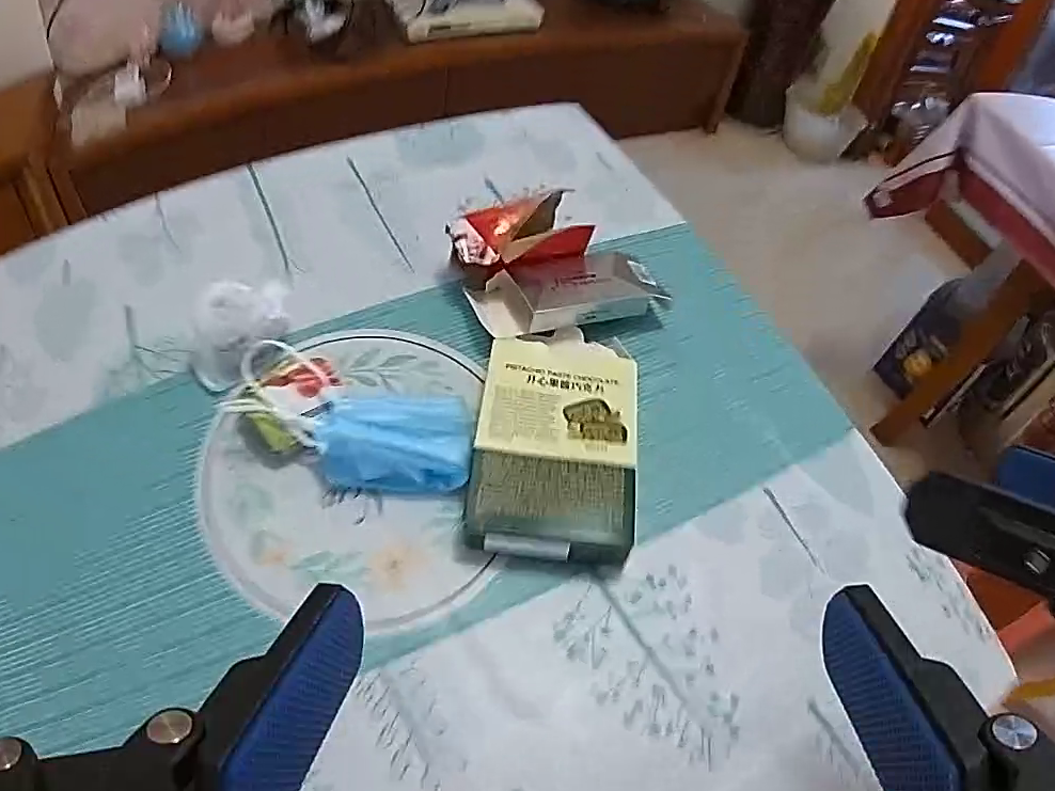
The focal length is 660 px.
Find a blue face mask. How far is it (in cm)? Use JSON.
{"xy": [406, 444], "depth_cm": 34.9}
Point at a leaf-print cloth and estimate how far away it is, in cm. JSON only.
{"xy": [566, 777], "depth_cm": 29.5}
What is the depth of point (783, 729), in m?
0.32
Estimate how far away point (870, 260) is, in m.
1.67
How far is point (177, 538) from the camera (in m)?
0.32
